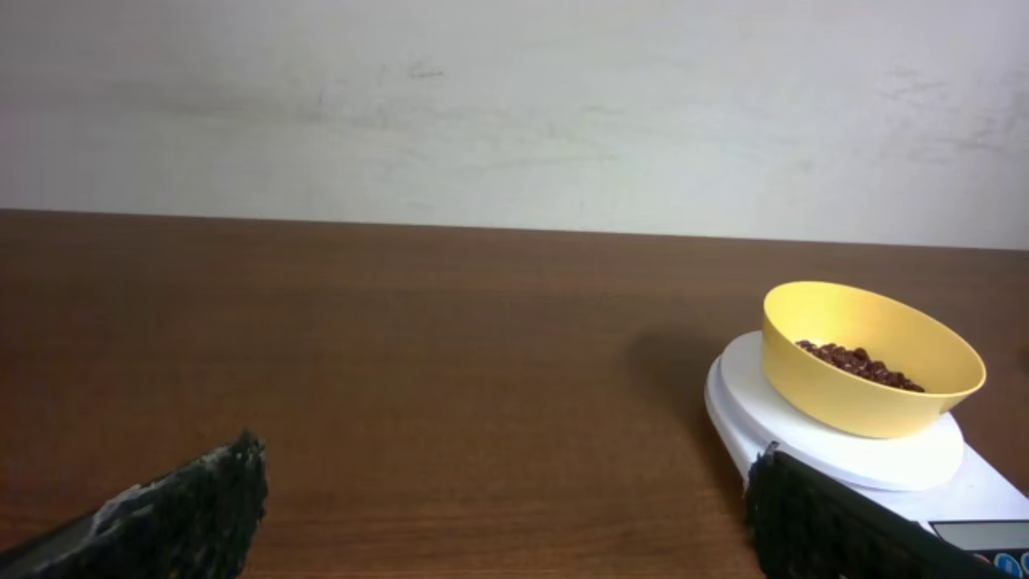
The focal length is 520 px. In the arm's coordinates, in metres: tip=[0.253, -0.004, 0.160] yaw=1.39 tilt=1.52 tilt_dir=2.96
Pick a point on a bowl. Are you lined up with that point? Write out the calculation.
Bowl: at (824, 312)
Going straight down, the gripper lands: below the picture
Offset right in the picture ≈ 0.226 m
Offset up in the picture ≈ 0.250 m
Picture right, in the arm's axes = (cos(yaw), sin(yaw)) = (cos(1.39), sin(1.39)) = (0.180, 0.984)
Picture up, in the arm's axes = (-sin(yaw), cos(yaw)) = (-0.984, 0.180)
Move = offset right * picture right + offset up * picture up = 0.226 * (0.180, 0.984) + 0.250 * (-0.984, 0.180) = (-0.205, 0.267) m
Goal = tip + move = (0.253, -0.004) + (-0.205, 0.267) = (0.048, 0.263) m
Length of the move = sqrt((-0.205)^2 + 0.267^2) = 0.337 m
Lined up (within 0.02 m)? 0.337 >= 0.02, so no
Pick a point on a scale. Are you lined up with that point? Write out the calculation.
Scale: at (920, 473)
Going straight down, the gripper lands: below the picture
Offset right in the picture ≈ 0.234 m
Offset up in the picture ≈ 0.136 m
Picture right, in the arm's axes = (cos(yaw), sin(yaw)) = (cos(1.39), sin(1.39)) = (0.180, 0.984)
Picture up, in the arm's axes = (-sin(yaw), cos(yaw)) = (-0.984, 0.180)
Move = offset right * picture right + offset up * picture up = 0.234 * (0.180, 0.984) + 0.136 * (-0.984, 0.180) = (-0.092, 0.255) m
Goal = tip + move = (0.253, -0.004) + (-0.092, 0.255) = (0.161, 0.251) m
Length of the move = sqrt((-0.092)^2 + 0.255^2) = 0.271 m
Lined up (within 0.02 m)? 0.271 >= 0.02, so no
